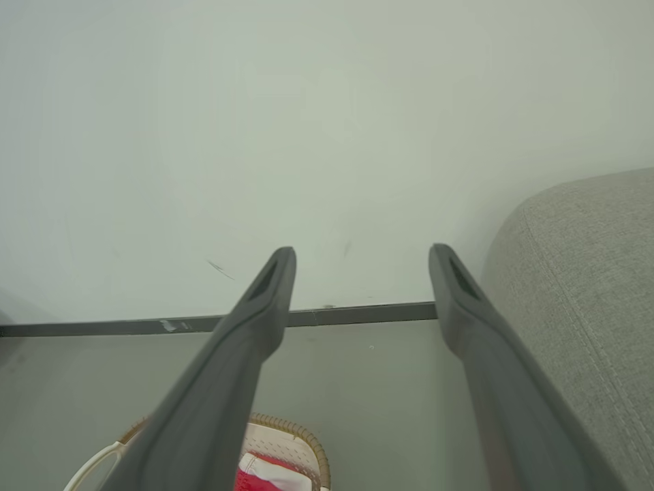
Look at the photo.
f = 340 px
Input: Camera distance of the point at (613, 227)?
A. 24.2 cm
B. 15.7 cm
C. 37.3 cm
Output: A.
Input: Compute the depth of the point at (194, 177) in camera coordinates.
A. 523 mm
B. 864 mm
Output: A.
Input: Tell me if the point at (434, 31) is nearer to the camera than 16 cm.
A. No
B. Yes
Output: A.
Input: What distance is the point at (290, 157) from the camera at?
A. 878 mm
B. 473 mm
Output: B.
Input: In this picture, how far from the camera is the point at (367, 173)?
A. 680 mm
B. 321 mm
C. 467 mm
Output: C.
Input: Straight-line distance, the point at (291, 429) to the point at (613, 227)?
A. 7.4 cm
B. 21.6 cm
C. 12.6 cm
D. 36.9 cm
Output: D.
